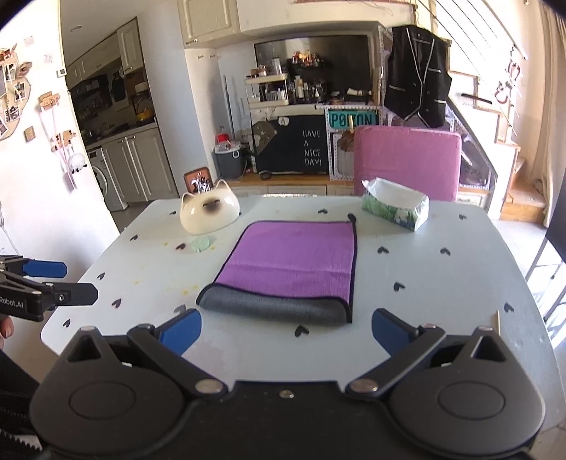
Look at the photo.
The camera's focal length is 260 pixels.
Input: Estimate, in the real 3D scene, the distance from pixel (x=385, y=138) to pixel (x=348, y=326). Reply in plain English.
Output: The real-world distance between pixel (x=385, y=138) and pixel (x=348, y=326) is approximately 1.4 m.
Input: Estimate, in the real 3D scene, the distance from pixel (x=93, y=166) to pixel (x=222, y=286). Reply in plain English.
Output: The real-world distance between pixel (x=93, y=166) and pixel (x=222, y=286) is approximately 3.0 m.
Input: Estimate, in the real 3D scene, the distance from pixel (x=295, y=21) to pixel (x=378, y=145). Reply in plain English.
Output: The real-world distance between pixel (x=295, y=21) and pixel (x=378, y=145) is approximately 1.0 m.
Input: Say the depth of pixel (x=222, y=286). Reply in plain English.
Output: Measured from the camera, pixel (x=222, y=286) is 0.5 m away.
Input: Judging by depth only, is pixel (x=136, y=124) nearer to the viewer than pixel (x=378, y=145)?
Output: No.
